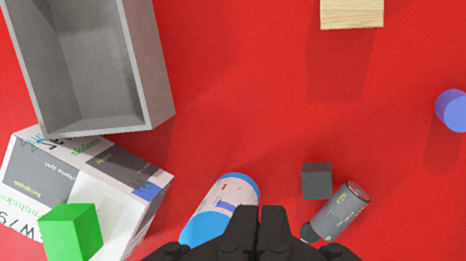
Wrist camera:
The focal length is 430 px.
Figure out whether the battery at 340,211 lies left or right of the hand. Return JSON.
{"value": "right"}
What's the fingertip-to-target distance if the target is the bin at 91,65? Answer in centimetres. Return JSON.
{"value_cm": 37.4}
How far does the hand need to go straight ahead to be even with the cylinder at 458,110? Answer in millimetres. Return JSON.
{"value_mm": 251}
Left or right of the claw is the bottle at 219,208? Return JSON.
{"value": "left"}
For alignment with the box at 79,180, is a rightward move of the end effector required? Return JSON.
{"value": false}
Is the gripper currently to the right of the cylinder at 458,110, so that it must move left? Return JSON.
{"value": false}
